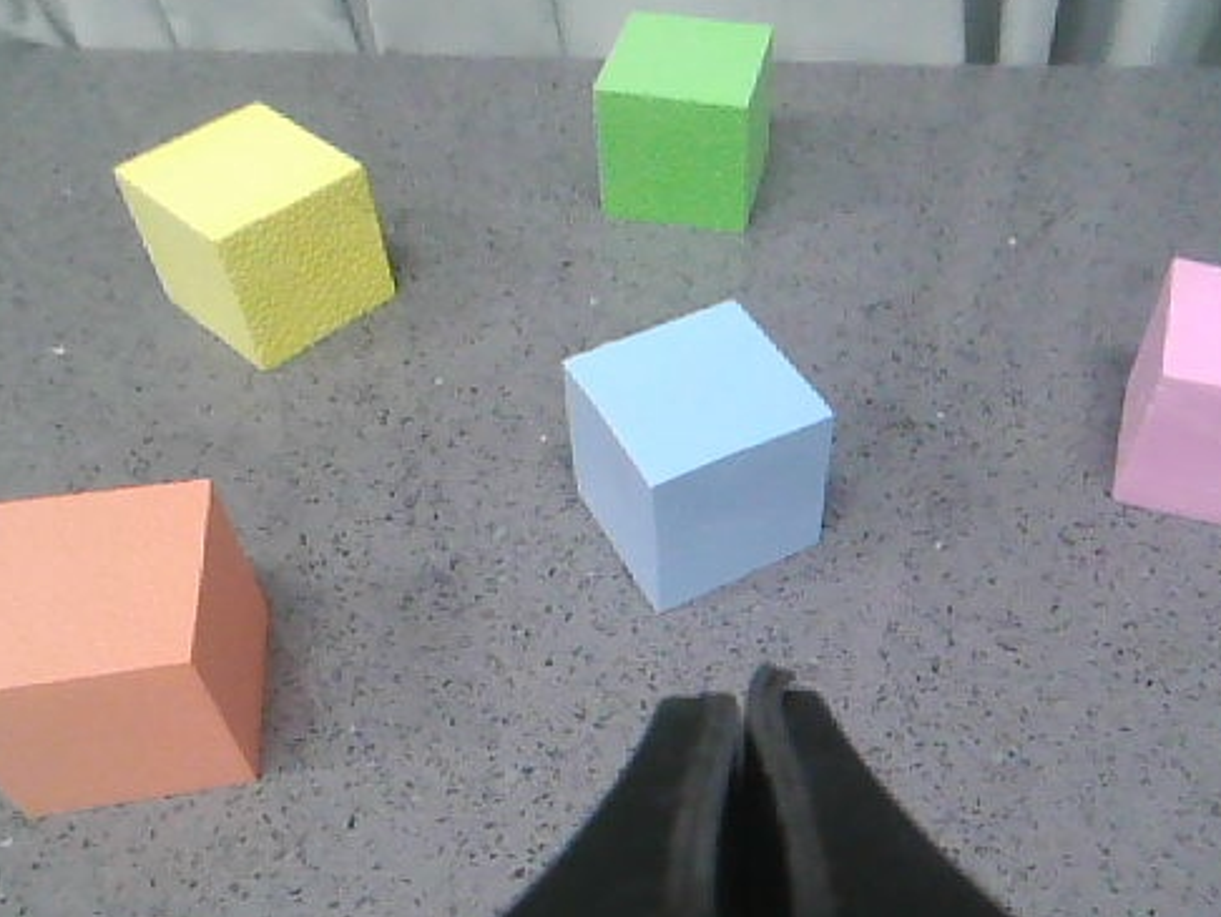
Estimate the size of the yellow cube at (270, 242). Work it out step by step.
Physical size ≈ 8.4 cm
Edge pixels: (213, 120), (315, 339)
Apparent size = √((315 - 213)² + (339 - 120)²) = 242 px
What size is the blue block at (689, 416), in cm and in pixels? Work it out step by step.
Physical size ≈ 8.0 cm
Edge pixels: (652, 330), (755, 567)
Apparent size = √((755 - 652)² + (567 - 330)²) = 258 px
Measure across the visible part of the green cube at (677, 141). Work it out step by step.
Physical size ≈ 8.0 cm
Edge pixels: (669, 221), (691, 19)
Apparent size = √((691 - 669)² + (221 - 19)²) = 203 px
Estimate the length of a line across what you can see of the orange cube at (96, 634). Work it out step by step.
Physical size ≈ 8.3 cm
Edge pixels: (81, 493), (116, 803)
Apparent size = √((116 - 81)² + (803 - 493)²) = 312 px
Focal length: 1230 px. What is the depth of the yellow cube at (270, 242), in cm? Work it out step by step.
Distance = focal length · physical size / apparent size = 1230 · 8.4 / 242 = 42.7 cm
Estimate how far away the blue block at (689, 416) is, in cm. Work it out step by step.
Distance = focal length · physical size / apparent size = 1230 · 8.0 / 258 = 38.1 cm
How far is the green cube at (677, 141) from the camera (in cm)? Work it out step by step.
Distance = focal length · physical size / apparent size = 1230 · 8.0 / 203 = 48.5 cm
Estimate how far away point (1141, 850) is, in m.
0.333
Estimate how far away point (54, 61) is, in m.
0.587
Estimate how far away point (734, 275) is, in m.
0.489
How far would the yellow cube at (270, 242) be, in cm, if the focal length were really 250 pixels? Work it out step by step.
Distance = focal length · physical size / apparent size = 250 · 8.4 / 242 = 8.7 cm
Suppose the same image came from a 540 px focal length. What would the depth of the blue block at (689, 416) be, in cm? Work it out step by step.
Distance = focal length · physical size / apparent size = 540 · 8.0 / 258 = 16.7 cm
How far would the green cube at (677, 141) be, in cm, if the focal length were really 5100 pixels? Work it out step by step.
Distance = focal length · physical size / apparent size = 5100 · 8.0 / 203 = 201.0 cm
